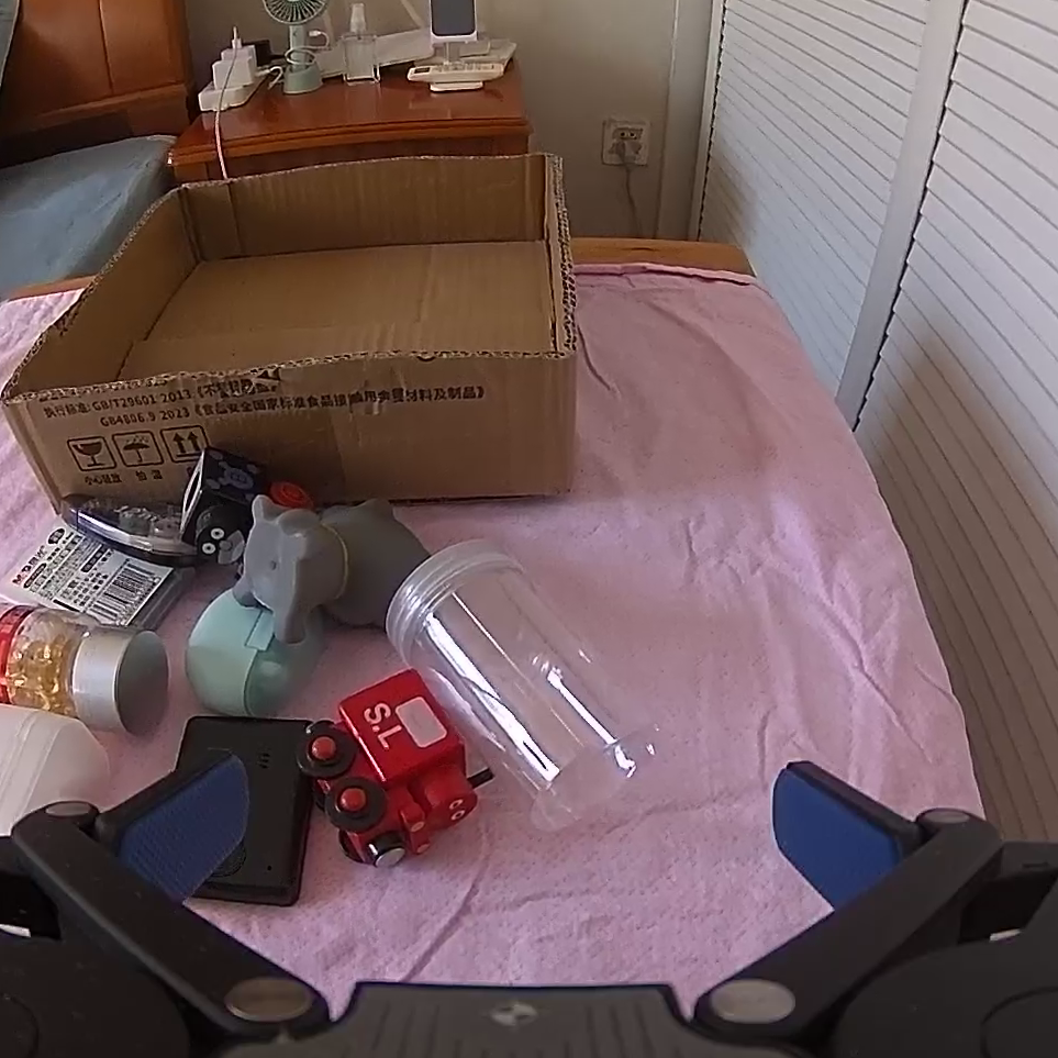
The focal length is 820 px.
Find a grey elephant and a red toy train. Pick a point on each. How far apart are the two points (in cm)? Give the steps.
Grey elephant: at (342, 560), depth ~ 28.2 cm
Red toy train: at (390, 769), depth ~ 24.4 cm
Offset in the image plane ~ 6.8 cm
Depth offset = 28.2 - 24.4 = 3.8 cm
Straight-line distance = sqrt(offset in the image plane**2 + depth offset**2) = sqrt(6.8**2 + 3.8**2) = 7.8 cm
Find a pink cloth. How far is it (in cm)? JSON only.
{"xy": [726, 556], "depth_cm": 33.9}
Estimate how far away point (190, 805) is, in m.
0.108
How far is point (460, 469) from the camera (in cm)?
34.1
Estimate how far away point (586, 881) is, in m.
0.247
